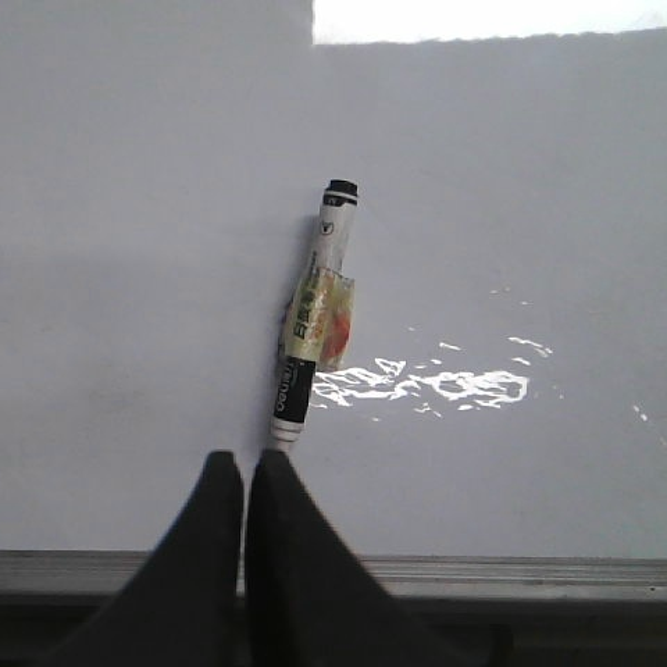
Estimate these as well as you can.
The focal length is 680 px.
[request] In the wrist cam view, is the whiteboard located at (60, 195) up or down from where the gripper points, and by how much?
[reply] 0.7 centimetres up.
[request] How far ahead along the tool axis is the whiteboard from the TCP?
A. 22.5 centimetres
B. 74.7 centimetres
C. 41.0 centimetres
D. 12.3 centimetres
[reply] A
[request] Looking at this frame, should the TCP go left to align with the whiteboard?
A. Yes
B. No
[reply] A
